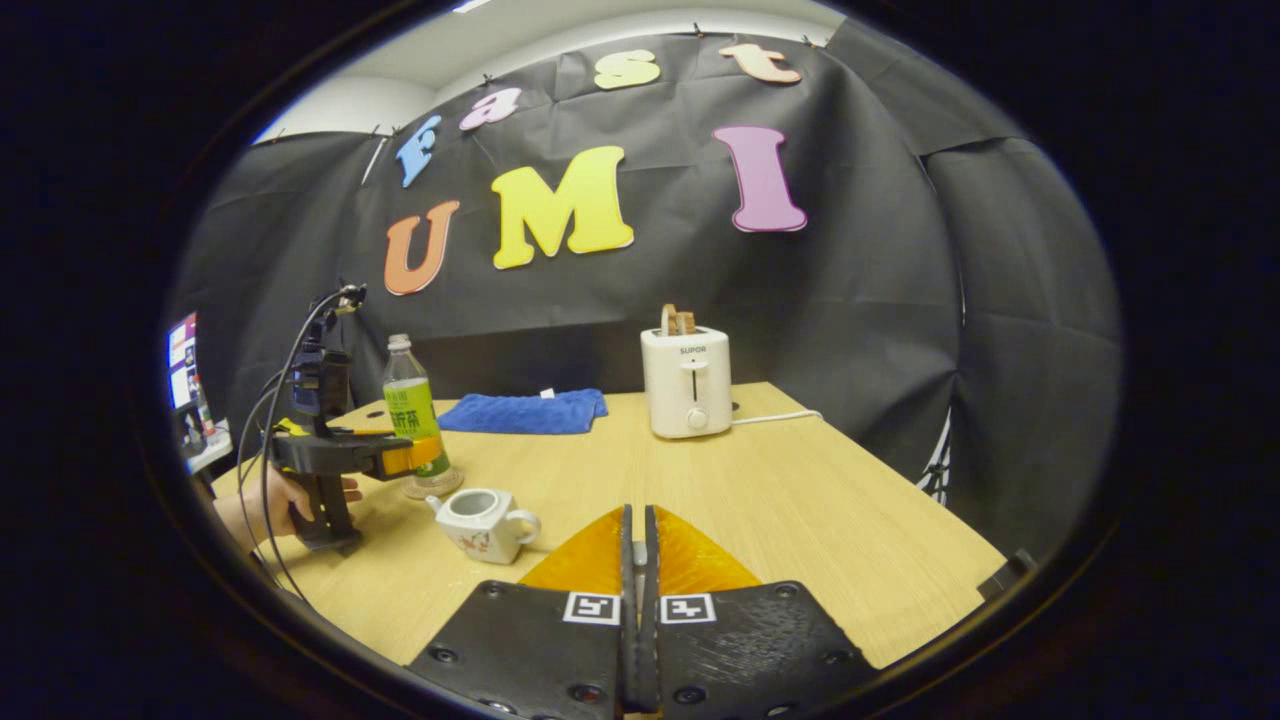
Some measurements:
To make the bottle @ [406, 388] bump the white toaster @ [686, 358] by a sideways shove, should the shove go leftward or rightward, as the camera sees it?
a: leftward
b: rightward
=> b: rightward
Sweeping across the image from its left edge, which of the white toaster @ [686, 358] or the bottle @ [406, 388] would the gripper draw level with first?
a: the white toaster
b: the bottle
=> b: the bottle
